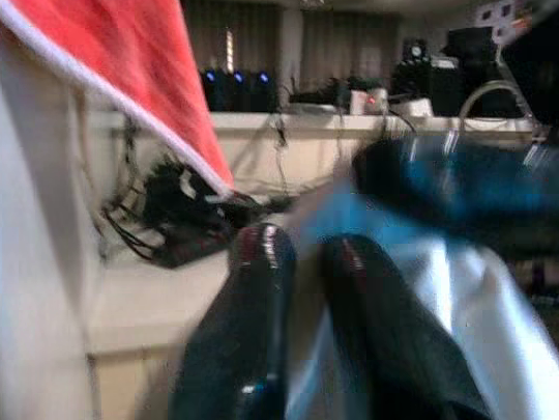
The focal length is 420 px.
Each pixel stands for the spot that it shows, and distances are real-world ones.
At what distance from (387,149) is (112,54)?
0.220m

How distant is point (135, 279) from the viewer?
0.594 metres

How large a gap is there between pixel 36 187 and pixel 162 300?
28.2cm

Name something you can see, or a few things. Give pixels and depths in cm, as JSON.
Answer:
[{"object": "cloth", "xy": [486, 355], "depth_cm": 9.5}]

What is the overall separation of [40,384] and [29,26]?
0.223 meters

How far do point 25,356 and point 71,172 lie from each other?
0.758ft

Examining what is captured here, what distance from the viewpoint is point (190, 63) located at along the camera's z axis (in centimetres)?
31.0

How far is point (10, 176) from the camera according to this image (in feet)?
0.811

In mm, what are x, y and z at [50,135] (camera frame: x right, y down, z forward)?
(-195, -63, 350)

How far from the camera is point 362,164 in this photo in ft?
0.368

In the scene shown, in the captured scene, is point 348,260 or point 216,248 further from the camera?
point 216,248

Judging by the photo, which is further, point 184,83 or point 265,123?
point 265,123

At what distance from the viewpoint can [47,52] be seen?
0.749 feet

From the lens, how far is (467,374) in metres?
0.062

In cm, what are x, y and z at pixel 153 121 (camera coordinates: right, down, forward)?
(-8.5, -5.9, 28.0)

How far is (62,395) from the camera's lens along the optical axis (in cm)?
32.4

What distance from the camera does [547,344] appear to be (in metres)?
0.103

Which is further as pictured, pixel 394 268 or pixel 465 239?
pixel 465 239
